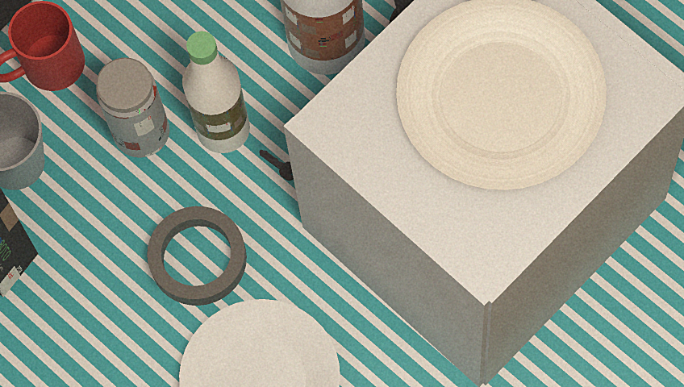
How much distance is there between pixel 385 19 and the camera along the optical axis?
2412mm

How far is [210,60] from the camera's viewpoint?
2.167 metres

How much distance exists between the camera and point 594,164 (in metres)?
2.021

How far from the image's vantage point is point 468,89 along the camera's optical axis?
2.048 m

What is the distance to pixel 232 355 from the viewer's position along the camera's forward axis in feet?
7.488

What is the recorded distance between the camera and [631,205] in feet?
7.190

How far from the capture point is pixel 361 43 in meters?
2.380

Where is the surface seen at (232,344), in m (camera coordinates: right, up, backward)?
(-0.117, -0.162, -2.286)

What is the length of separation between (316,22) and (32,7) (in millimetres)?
327

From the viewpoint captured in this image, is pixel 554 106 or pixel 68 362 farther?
pixel 68 362

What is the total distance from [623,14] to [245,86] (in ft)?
1.421

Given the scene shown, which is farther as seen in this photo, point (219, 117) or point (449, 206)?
point (219, 117)

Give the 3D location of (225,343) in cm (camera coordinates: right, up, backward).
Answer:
(-12.5, -16.1, -228.4)

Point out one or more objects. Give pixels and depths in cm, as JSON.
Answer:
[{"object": "bottle", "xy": [214, 96], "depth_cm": 222.5}, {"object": "plate", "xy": [501, 93], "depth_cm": 204.6}]

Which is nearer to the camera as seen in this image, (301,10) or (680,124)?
(680,124)

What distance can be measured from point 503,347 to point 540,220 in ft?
0.755

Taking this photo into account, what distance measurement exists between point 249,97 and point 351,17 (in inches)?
6.86

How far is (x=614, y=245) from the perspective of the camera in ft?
7.474
